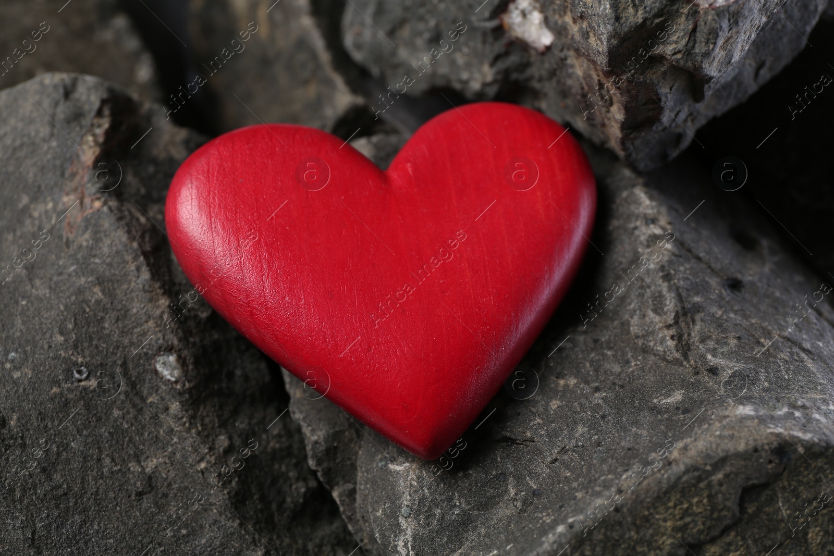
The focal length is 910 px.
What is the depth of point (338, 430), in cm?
16.9
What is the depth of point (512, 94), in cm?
19.3
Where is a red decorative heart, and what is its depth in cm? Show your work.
Location: (389, 256)
Edge pixels: (175, 252), (579, 262)
Apparent size = sqrt((579 - 175)^2 + (262 - 252)^2) = 404 px
True size ≈ 7.0 cm
Depth = focal length * true size / apparent size = 910 * 7.0 / 404 = 15.8 cm
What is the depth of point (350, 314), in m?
0.154
